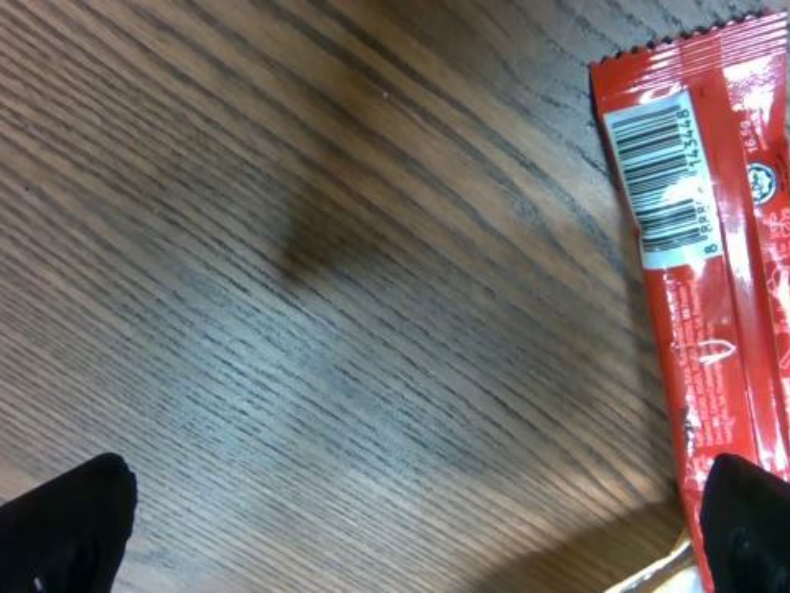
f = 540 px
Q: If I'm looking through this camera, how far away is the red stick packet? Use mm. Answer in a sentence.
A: In camera coordinates, the red stick packet has a depth of 100 millimetres.
